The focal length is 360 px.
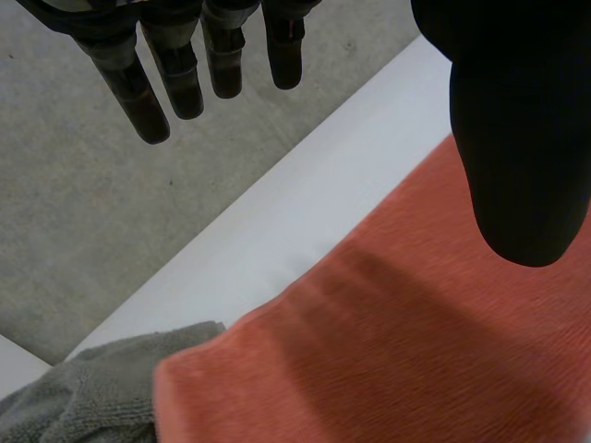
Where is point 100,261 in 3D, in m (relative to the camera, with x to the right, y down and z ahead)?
(-0.333, 0.063, 0.611)

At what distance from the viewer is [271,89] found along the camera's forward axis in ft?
2.14

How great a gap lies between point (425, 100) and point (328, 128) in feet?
0.72

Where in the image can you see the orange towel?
[416,351]

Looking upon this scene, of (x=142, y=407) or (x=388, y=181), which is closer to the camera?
(x=142, y=407)

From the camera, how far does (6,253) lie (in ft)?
1.84

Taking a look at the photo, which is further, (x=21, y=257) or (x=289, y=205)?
(x=21, y=257)

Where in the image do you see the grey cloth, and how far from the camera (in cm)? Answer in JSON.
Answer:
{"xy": [84, 398], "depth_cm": 25.3}

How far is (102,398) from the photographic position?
0.26 meters

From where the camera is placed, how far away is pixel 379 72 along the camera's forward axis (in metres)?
0.71

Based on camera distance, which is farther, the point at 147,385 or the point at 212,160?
the point at 212,160

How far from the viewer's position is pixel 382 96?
22.41 inches

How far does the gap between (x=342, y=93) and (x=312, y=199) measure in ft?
1.17

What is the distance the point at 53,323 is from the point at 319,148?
533 mm

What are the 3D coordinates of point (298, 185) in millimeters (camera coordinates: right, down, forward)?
(3, -55, 508)

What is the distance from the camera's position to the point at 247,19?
0.61 m

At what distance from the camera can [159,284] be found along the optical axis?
57.9 cm

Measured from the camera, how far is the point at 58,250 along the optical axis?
23.03 inches

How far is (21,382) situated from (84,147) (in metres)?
0.36
